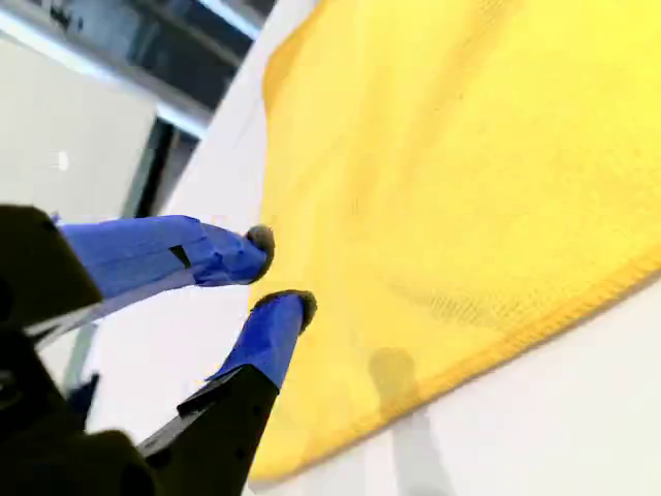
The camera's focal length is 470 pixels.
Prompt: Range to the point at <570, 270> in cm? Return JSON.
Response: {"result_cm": 14.5}

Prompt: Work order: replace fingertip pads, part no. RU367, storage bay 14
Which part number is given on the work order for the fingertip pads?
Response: The part number given is RU367.

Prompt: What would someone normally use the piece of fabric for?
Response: A cloth like that is normally used for wiping or drying surfaces.

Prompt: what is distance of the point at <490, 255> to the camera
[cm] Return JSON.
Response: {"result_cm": 16.6}

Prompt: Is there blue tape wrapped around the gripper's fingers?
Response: Yes, both gripper fingers are wrapped in blue tape.

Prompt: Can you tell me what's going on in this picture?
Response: A gripper with two blue-covered fingers is held over a yellow cloth spread out on a white surface.

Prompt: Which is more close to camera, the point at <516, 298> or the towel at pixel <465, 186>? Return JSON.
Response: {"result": "point at <516, 298>"}

